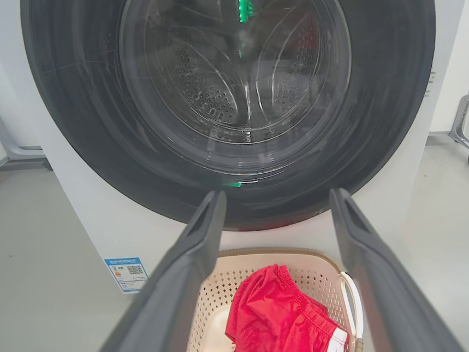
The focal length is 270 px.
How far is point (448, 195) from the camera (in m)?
0.843
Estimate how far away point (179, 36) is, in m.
0.348
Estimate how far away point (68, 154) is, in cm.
37.3
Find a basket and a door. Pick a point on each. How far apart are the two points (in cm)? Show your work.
Basket: at (221, 286), depth ~ 49.8 cm
Door: at (388, 94), depth ~ 33.0 cm
Difference in the image plane ~ 39.2 cm
Depth difference = 49.8 - 33.0 = 16.8 cm
Total distance = sqrt(difference in the image plane**2 + depth difference**2) = sqrt(39.2**2 + 16.8**2) = 42.6 cm
